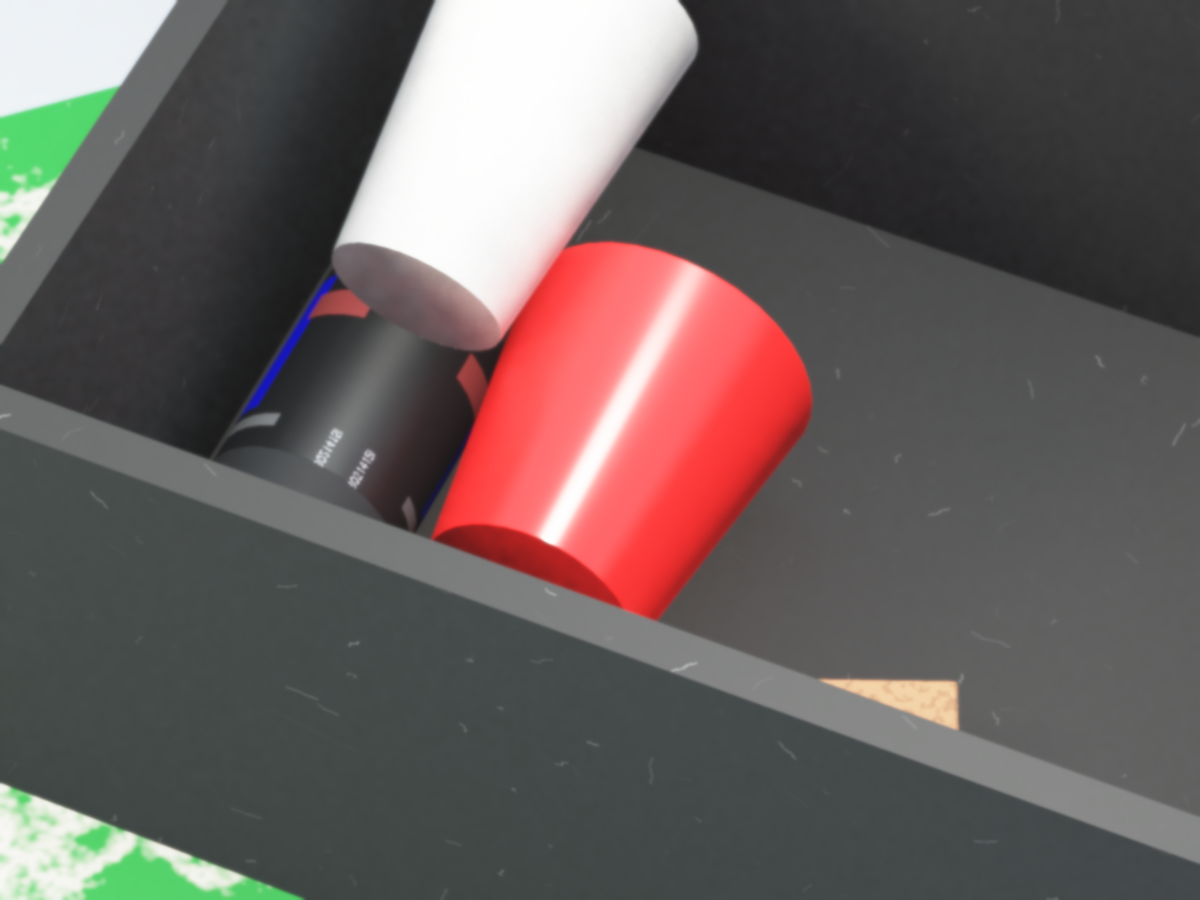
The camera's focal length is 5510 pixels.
Pixel (72, 515) vs pixel (811, 250): is the first one nearer the camera? True or false?
True.
What's the as-the-crow-flies distance from pixel (1015, 376) to the cup at (502, 154) in metres?
0.19 meters.
Give the depth of the cup at (502, 154) relative to the camera. Measure in metres.
1.53 meters.
What's the distance to pixel (831, 508) from the camera position in metres?
1.61 meters.
Report the depth value at pixel (119, 542). Measure in metres.
1.43 meters.
What's the depth of pixel (1015, 376) in this frame in metres?
1.64 meters.
